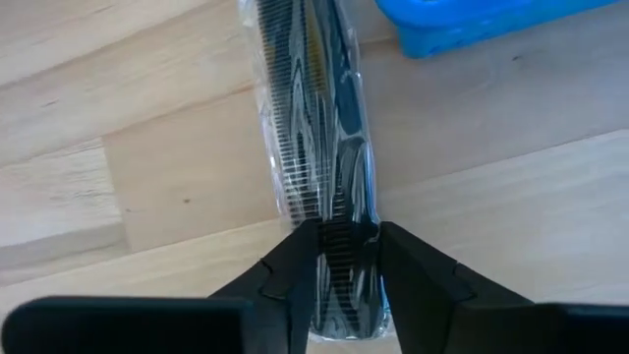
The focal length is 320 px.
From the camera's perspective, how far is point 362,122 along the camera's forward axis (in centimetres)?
8.9

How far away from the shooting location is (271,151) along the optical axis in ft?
0.326

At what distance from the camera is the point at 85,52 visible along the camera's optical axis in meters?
0.108

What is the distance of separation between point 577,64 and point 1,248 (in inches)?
7.92

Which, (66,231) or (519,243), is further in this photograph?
(66,231)

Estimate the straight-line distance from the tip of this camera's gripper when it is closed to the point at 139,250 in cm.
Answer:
7.2

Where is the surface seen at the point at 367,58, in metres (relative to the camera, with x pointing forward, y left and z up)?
(0.094, -0.015, 0.036)

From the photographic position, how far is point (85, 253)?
4.48 inches

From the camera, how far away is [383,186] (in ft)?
0.312

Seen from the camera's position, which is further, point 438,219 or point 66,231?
point 66,231

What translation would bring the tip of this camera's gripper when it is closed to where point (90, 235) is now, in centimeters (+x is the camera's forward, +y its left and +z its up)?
(0.3, 9.1, -0.1)

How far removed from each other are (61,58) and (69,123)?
0.074ft

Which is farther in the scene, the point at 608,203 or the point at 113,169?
the point at 113,169

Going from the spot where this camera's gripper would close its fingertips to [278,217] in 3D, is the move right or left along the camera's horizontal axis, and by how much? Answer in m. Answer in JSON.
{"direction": "left", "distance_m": 0.022}

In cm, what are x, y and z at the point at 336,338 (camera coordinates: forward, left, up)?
(9.5, -0.6, -4.7)

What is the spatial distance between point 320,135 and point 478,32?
0.050 metres

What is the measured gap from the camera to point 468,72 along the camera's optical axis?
89 millimetres

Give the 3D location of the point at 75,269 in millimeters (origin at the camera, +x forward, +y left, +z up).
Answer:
(115, 88, -33)

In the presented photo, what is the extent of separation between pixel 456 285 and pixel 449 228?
1.27 inches

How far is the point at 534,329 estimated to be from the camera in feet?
0.129

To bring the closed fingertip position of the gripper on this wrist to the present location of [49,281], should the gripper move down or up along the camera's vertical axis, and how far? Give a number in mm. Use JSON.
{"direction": "down", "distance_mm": 19}

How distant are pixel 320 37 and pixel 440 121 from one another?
0.041m

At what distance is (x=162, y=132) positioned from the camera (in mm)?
106

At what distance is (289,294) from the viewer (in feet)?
0.199

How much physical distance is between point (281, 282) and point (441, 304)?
0.032 meters
